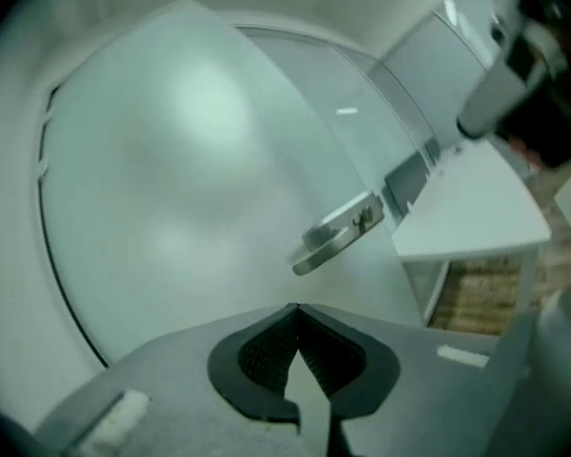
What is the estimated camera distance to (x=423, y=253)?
1.368 ft

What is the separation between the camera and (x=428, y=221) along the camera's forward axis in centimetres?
53.7

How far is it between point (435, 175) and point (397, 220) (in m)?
0.736

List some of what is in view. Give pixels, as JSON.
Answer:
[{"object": "frosted glass door", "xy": [167, 173]}]

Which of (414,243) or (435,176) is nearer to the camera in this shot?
(414,243)

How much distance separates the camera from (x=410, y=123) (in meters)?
1.130

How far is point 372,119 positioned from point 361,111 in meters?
0.105

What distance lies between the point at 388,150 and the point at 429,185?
1.372 ft

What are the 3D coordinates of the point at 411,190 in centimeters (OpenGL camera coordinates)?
(75.1, 23.1, -77.2)

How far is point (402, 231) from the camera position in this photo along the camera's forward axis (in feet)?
2.054

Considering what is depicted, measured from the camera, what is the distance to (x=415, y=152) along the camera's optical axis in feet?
3.021

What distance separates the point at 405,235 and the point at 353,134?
0.585 metres

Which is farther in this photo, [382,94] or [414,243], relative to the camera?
[382,94]

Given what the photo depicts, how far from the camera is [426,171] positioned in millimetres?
952

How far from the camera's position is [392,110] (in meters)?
1.023

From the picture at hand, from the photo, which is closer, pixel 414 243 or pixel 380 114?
pixel 414 243

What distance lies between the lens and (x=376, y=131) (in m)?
0.830

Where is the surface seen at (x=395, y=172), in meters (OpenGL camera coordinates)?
(0.604, 0.311, -0.730)
